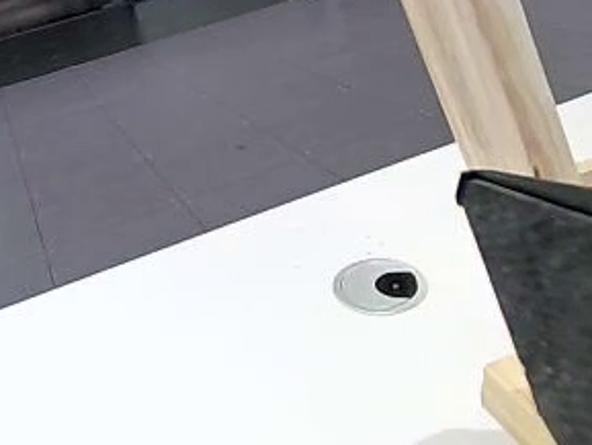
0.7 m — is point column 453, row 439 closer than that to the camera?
Yes.

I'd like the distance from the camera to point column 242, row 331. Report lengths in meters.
Depth: 0.435 m.

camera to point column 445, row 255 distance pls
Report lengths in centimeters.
48.5 cm, roughly.

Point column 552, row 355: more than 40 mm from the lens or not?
Yes.

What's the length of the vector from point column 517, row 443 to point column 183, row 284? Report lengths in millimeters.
Around 259 mm.

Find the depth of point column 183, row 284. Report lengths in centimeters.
49.1 cm or so.

